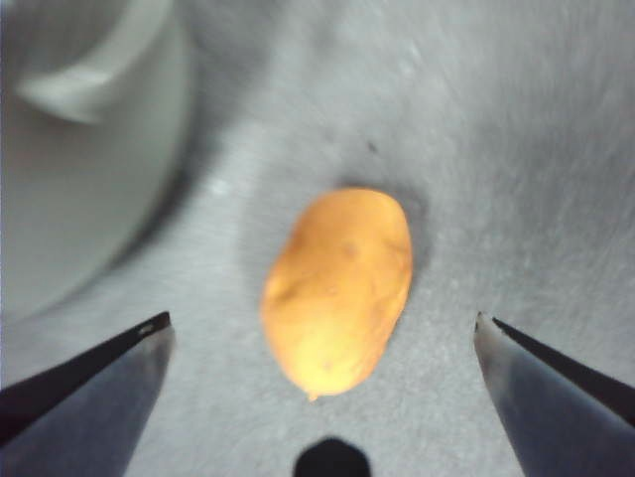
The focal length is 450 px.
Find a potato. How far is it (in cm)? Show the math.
Location: (338, 287)
Endpoints: (293, 382), (382, 192)
Apparent span = √((382 - 293)² + (382 - 192)²) = 210 px
Actual span ≈ 9.2 cm
Distance = focal length · actual span / apparent span = 450 · 9.2 / 210 = 19.7 cm
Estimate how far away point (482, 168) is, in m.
0.235
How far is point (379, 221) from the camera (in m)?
0.192
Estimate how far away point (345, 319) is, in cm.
18.1
